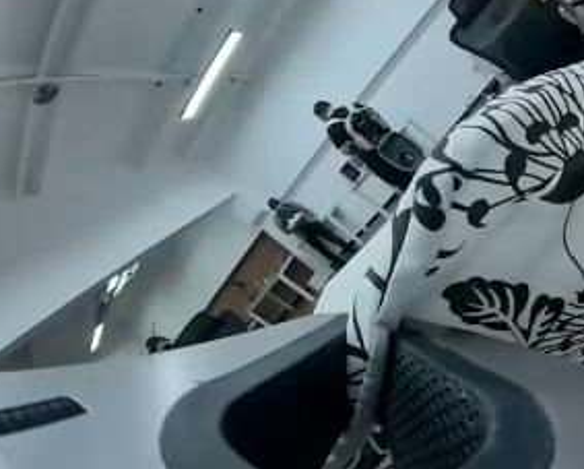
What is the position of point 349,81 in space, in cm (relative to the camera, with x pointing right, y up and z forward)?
(78.5, 221.0, 413.2)

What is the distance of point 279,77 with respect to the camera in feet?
14.582

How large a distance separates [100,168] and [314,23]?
3.592 meters

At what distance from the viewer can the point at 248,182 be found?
5463 mm

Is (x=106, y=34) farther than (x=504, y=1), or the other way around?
(x=106, y=34)

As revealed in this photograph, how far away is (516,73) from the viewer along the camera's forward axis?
3.849ft

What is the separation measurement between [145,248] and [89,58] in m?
2.168

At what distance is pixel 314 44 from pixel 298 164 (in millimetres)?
1901

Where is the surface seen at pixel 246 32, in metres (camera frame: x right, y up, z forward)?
(-0.747, 2.739, 3.826)

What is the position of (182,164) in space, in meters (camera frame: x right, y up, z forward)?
(-1.804, 1.082, 5.056)

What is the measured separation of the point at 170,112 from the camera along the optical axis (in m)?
3.983

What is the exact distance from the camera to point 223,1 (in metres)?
3.046

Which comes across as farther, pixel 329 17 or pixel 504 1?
pixel 329 17

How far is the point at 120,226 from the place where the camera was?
12.330 ft

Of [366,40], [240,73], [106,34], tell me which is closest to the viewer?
[106,34]

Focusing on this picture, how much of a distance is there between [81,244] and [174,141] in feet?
7.145

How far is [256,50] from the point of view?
4.317m

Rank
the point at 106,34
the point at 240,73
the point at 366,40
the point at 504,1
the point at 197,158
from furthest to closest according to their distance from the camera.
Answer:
the point at 197,158 → the point at 240,73 → the point at 366,40 → the point at 106,34 → the point at 504,1

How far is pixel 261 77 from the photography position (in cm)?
453.7

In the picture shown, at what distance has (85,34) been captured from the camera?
219.8 centimetres

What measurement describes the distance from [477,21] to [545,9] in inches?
14.68

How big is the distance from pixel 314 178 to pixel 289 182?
0.441m

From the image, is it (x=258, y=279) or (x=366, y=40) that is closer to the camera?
(x=366, y=40)
